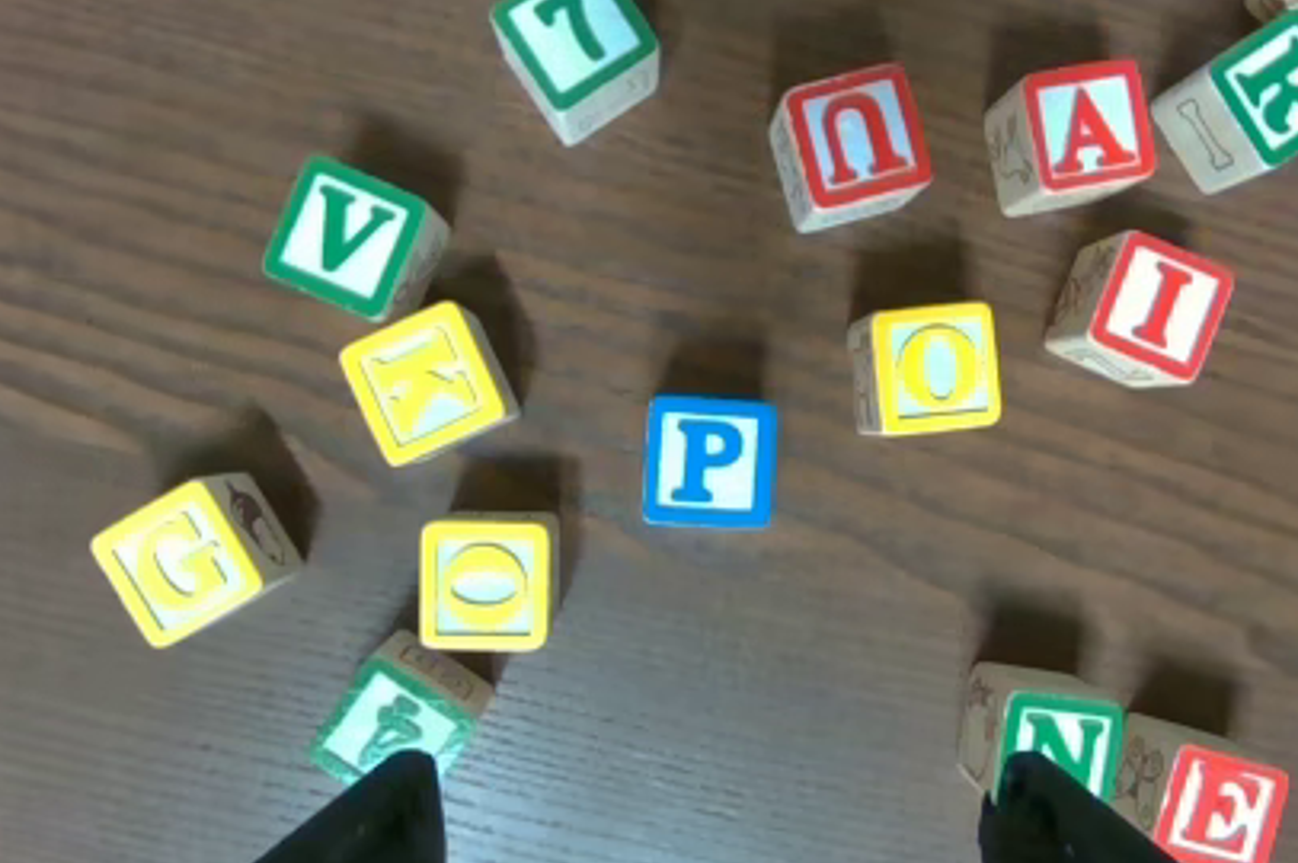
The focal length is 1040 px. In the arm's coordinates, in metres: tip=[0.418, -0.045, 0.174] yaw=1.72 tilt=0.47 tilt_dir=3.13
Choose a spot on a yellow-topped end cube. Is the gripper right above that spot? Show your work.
Yellow-topped end cube: at (490, 554)
Going straight down, the gripper lands at: (645, 578)
Offset right in the image ≈ -0.037 m
Offset up in the image ≈ 0.009 m
Image right, in the arm's axes = (cos(yaw), sin(yaw)) = (cos(1.72), sin(1.72)) = (-0.149, 0.989)
Image up, in the arm's axes = (-sin(yaw), cos(yaw)) = (-0.989, -0.149)
Move = offset right · image right + offset up · image up = -0.037 · (-0.149, 0.989) + 0.009 · (-0.989, -0.149) = (-0.003, -0.038) m
New position = tip + move = (0.418, -0.045) + (-0.003, -0.038) = (0.415, -0.083) m
Distance to move = √((-0.003)² + (-0.038)²) = 0.038 m
Lined up (within 0.02 m)? 0.038 ≥ 0.02, so no
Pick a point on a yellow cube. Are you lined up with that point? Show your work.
Yellow cube: at (199, 554)
Going straight down, the gripper lands at: (645, 578)
Offset right in the image ≈ -0.104 m
Offset up in the image ≈ 0.009 m
Image right, in the arm's axes = (cos(yaw), sin(yaw)) = (cos(1.72), sin(1.72)) = (-0.149, 0.989)
Image up, in the arm's axes = (-sin(yaw), cos(yaw)) = (-0.989, -0.149)
Move = offset right · image right + offset up · image up = -0.104 · (-0.149, 0.989) + 0.009 · (-0.989, -0.149) = (0.007, -0.104) m
New position = tip + move = (0.418, -0.045) + (0.007, -0.104) = (0.425, -0.149) m
Distance to move = √(0.007² + (-0.104)²) = 0.104 m
Lined up (within 0.02 m)? 0.104 ≥ 0.02, so no
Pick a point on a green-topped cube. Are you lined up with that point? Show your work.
Green-topped cube: at (577, 33)
Going straight down, the gripper lands at: (645, 578)
Offset right in the image ≈ -0.019 m
Offset up in the image ≈ 0.130 m
Image right, in the arm's axes = (cos(yaw), sin(yaw)) = (cos(1.72), sin(1.72)) = (-0.149, 0.989)
Image up, in the arm's axes = (-sin(yaw), cos(yaw)) = (-0.989, -0.149)
Move = offset right · image right + offset up · image up = -0.019 · (-0.149, 0.989) + 0.130 · (-0.989, -0.149) = (-0.126, -0.038) m
New position = tip + move = (0.418, -0.045) + (-0.126, -0.038) = (0.292, -0.083) m
Distance to move = √((-0.126)² + (-0.038)²) = 0.132 m
Lined up (within 0.02 m)? 0.132 ≥ 0.02, so no
